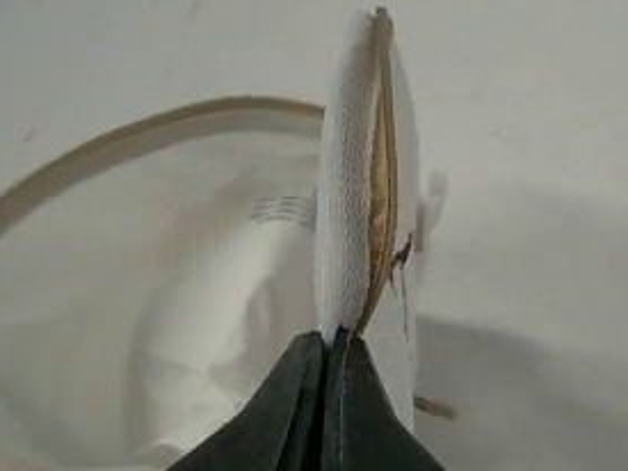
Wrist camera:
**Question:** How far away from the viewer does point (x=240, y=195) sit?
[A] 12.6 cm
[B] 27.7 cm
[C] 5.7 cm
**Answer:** B

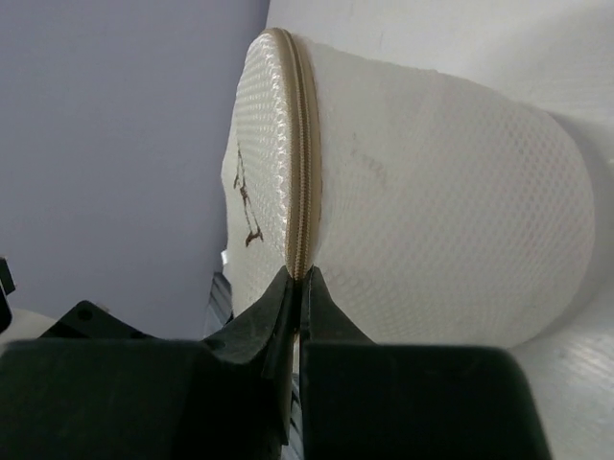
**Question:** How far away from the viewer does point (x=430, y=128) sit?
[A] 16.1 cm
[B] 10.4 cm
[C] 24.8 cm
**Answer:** A

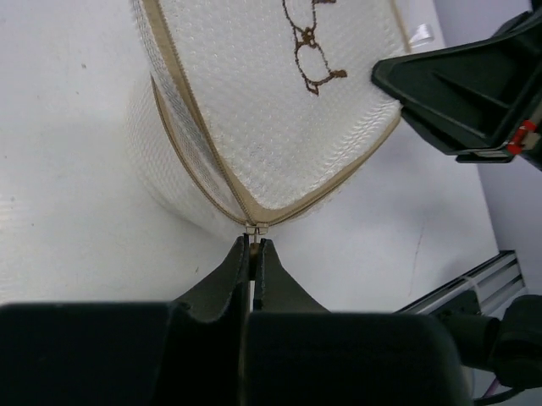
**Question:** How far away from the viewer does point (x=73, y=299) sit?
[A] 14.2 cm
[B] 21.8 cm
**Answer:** B

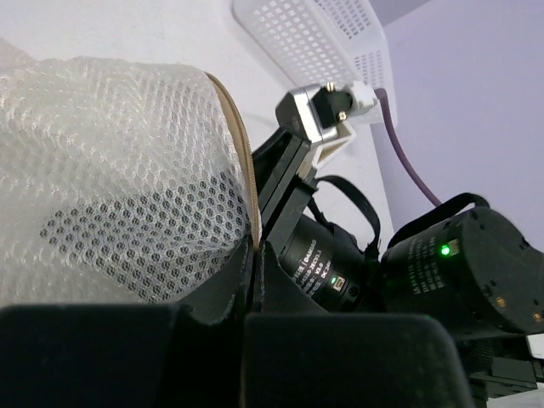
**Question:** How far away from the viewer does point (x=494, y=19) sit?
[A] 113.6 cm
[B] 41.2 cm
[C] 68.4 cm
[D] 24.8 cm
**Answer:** C

